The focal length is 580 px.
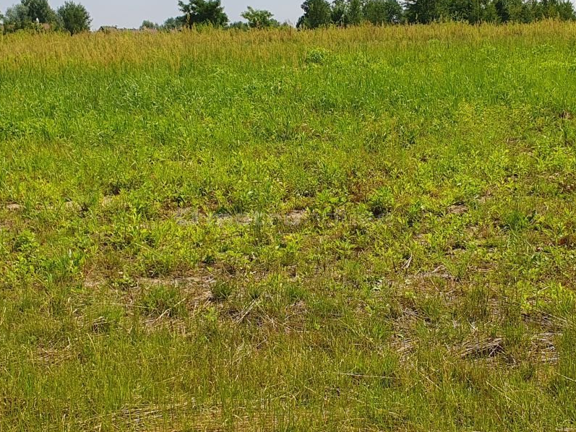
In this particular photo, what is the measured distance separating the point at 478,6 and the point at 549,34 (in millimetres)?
20669

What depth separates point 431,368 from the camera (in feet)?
11.4

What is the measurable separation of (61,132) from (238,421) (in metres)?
7.58

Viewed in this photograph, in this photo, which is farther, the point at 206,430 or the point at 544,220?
the point at 544,220

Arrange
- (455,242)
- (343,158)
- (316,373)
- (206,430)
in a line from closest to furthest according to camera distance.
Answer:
(206,430) → (316,373) → (455,242) → (343,158)

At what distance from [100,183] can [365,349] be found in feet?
15.4

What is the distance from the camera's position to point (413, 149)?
804 centimetres

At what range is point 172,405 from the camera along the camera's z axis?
3.13 metres

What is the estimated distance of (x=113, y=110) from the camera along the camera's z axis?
10430 mm

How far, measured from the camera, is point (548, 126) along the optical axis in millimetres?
8645

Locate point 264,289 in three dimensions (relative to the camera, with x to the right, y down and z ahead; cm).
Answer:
(-18, 58, 464)

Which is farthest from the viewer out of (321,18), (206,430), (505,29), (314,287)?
(321,18)

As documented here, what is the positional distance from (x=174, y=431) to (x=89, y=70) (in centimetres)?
1208

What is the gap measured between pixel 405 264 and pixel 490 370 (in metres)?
1.72

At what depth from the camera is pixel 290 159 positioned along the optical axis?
311 inches

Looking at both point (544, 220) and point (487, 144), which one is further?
point (487, 144)

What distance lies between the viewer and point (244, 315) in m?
4.31

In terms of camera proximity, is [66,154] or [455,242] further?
[66,154]

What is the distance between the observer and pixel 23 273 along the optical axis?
198 inches

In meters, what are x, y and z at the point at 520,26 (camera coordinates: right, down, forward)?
(7.14, -5.82, 17.81)

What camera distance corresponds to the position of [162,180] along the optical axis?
7280 millimetres

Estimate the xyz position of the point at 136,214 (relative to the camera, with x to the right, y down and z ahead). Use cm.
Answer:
(-163, -1, 628)

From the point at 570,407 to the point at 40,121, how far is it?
912 cm
